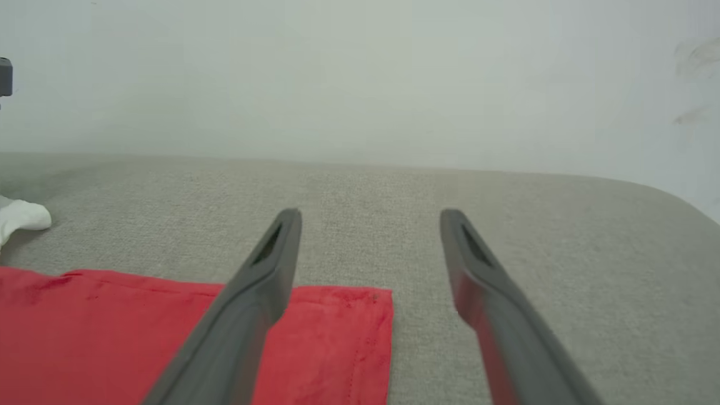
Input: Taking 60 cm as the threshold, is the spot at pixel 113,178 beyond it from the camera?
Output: no
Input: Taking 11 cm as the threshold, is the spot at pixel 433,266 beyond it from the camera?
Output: yes
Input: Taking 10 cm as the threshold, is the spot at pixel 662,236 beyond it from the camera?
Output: yes
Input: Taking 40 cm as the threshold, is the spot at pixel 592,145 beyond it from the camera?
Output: yes
